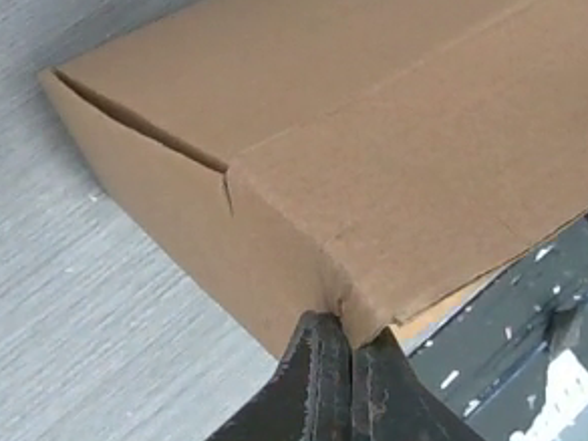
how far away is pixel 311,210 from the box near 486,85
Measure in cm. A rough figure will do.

5 cm

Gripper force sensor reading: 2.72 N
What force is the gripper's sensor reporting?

2.72 N

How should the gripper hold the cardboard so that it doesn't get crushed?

Gently, with light pressure.

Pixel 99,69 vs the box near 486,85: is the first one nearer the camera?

no

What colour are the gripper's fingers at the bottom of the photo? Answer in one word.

Black

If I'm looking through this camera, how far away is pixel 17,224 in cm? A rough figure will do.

33 cm

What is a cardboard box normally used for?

It is normally used for storing, packing or shipping items.

